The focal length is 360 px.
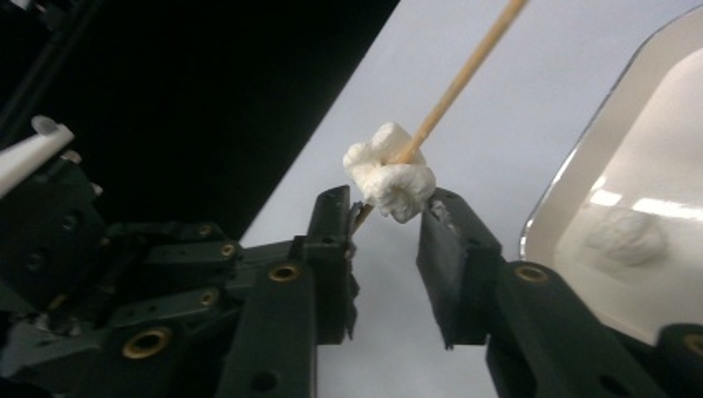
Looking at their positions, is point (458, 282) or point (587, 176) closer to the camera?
point (458, 282)

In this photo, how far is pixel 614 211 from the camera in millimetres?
159

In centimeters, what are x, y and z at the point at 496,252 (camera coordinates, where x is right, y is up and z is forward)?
(3.0, -1.1, 7.4)

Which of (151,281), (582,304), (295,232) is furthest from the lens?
(295,232)

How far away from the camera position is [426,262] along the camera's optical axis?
0.335ft

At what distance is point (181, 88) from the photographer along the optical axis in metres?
0.873

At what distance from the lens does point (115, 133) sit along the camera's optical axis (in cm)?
85.0

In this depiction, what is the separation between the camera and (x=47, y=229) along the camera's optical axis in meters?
0.133

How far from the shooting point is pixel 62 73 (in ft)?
2.610

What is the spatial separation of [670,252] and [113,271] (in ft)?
0.728

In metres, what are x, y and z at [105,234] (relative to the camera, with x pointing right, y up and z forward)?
(-0.108, -0.016, 0.157)

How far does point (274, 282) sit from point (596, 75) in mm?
218

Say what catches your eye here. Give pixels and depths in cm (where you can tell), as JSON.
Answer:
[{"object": "wooden skewer", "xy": [465, 73]}, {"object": "marshmallow", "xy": [390, 176], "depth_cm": 9.2}]

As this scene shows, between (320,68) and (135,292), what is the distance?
88.1 cm

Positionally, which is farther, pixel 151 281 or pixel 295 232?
pixel 295 232

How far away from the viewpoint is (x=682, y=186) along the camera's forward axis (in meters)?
0.145

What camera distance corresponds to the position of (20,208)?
125 millimetres

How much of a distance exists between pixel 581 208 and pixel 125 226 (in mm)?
215
